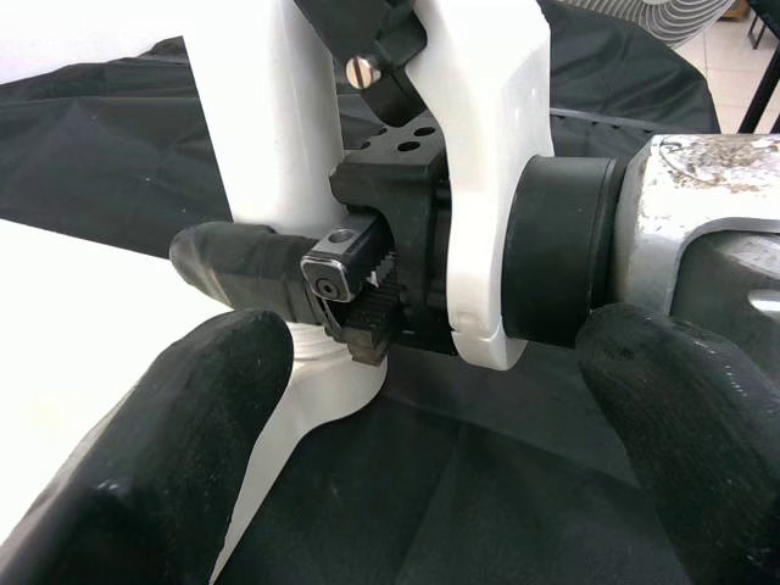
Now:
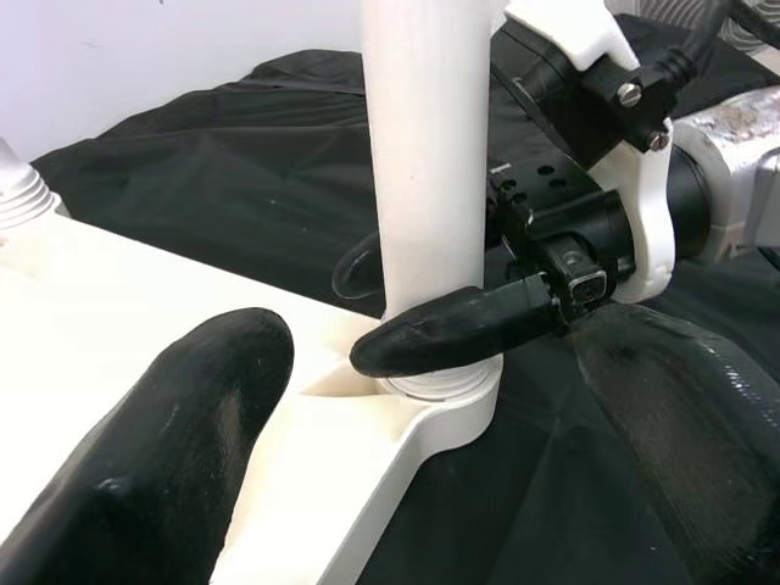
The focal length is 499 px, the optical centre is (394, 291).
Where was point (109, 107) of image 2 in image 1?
out of view
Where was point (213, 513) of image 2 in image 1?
on the gripper
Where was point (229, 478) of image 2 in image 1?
on the gripper
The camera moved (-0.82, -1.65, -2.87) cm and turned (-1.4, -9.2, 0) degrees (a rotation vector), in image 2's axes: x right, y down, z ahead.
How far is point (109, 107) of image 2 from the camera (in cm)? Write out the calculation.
In image 1: out of view, so can't triangulate
Depth by eye ≈ 54.4 cm
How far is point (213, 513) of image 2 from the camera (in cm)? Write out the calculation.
In image 1: it moves with the camera, so can't triangulate
Depth by eye ≈ 6.8 cm
